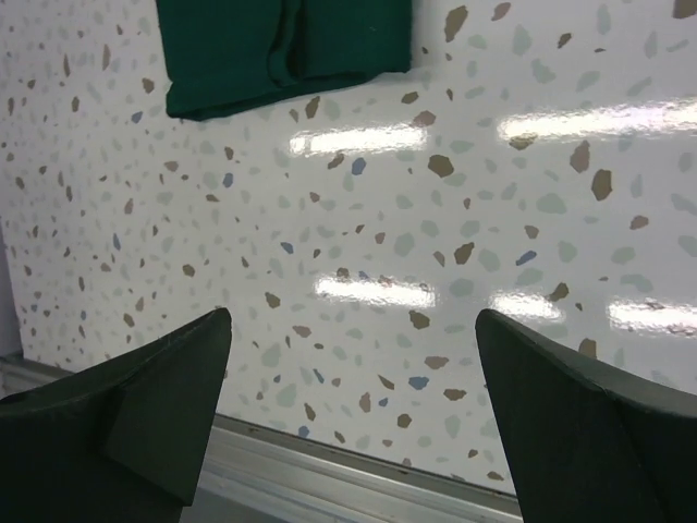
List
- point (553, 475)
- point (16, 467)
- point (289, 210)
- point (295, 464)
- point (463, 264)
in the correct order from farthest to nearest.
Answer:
1. point (295, 464)
2. point (289, 210)
3. point (463, 264)
4. point (553, 475)
5. point (16, 467)

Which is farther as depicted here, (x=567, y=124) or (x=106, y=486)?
(x=567, y=124)

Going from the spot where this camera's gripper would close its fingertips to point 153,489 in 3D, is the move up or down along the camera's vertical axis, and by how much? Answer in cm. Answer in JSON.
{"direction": "down", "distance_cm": 3.1}

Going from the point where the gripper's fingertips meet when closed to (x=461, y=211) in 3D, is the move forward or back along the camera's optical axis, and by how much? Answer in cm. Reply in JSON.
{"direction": "forward", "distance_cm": 18.3}

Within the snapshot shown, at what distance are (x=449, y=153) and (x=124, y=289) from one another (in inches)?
16.98

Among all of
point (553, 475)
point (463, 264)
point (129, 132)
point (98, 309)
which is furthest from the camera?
point (98, 309)

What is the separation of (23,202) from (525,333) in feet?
2.37

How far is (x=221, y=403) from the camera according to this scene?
490 millimetres

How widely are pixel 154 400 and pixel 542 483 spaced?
0.296 feet

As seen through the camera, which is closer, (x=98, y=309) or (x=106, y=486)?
(x=106, y=486)

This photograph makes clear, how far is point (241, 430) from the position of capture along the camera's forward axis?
1.574 ft

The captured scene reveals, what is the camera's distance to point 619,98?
0.27 m

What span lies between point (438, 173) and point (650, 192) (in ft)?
0.47

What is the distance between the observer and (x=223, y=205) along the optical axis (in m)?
0.44

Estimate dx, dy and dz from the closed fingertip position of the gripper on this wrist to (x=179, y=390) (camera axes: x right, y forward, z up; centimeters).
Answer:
(-4.3, -4.2, -1.3)

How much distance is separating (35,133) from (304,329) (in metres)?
0.47

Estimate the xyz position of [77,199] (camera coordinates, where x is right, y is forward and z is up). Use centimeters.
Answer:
(-35.8, 54.4, 8.8)

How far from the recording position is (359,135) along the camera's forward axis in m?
0.36

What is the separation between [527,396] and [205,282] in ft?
1.37

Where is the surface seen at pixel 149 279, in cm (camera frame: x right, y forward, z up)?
(-24.7, 50.8, -1.3)

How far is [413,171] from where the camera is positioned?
344 millimetres

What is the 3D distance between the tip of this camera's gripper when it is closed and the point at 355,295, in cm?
23.8

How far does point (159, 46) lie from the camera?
438 millimetres

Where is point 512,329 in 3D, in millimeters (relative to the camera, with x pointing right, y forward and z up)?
(43, 119, -17)

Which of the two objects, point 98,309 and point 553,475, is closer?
point 553,475

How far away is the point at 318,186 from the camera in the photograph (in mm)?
384

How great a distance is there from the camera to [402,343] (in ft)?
1.23
